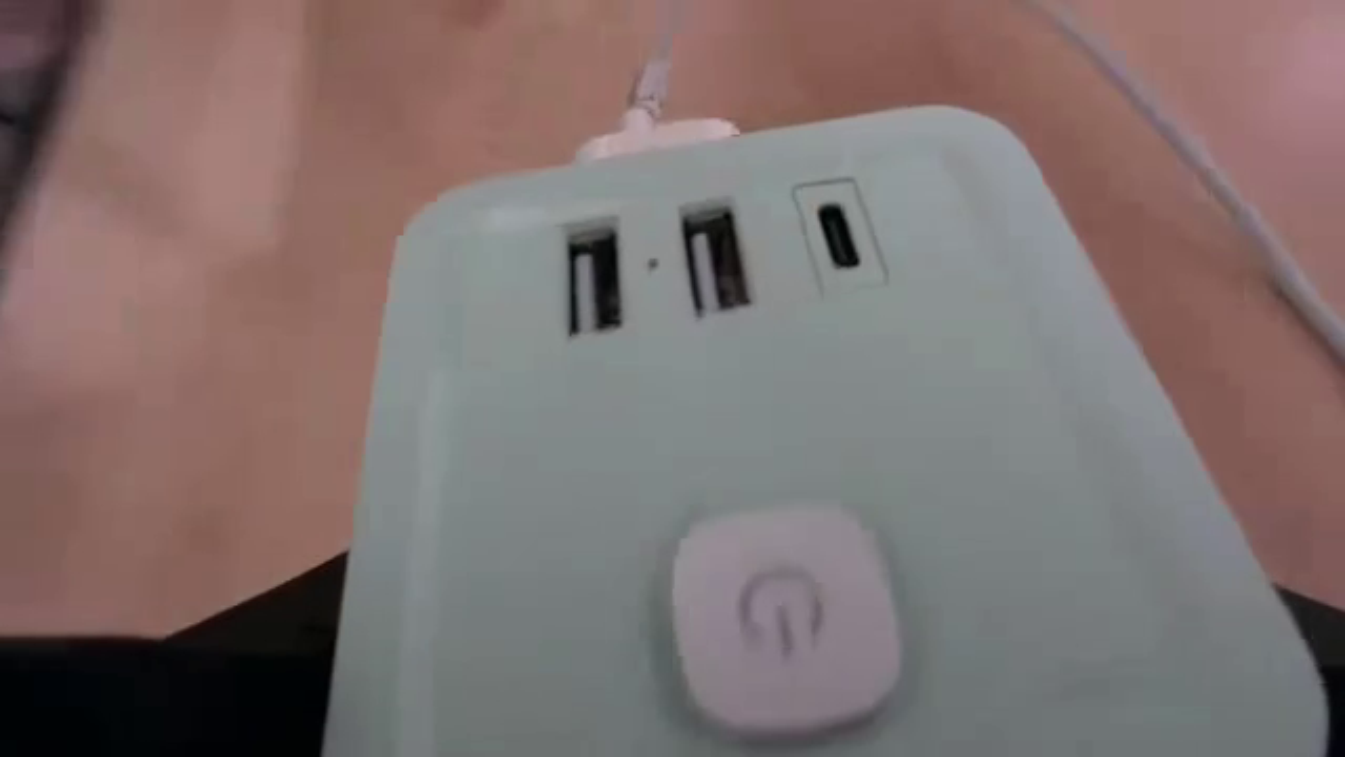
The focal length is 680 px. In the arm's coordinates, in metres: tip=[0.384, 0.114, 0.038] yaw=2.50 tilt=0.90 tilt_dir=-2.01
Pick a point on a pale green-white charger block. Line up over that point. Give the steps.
Pale green-white charger block: at (799, 484)
Going straight down, the gripper lands at: (741, 493)
Gap right in the picture ≈ 0.012 m
Gap up in the picture ≈ -0.020 m
Picture right, in the arm's axes = (cos(yaw), sin(yaw)) = (cos(2.50), sin(2.50)) = (-0.801, 0.598)
Picture up, in the arm's axes = (-sin(yaw), cos(yaw)) = (-0.598, -0.801)
Move = gap right * picture right + gap up * picture up = 0.012 * (-0.801, 0.598) + (-0.020) * (-0.598, -0.801) = (0.002, 0.023) m
New position = tip + move = (0.384, 0.114) + (0.002, 0.023) = (0.386, 0.137) m
Length of the move = sqrt(0.002^2 + 0.023^2) = 0.023 m
Lined up before moving (within 0.02 m)? 0.023 >= 0.02, so no
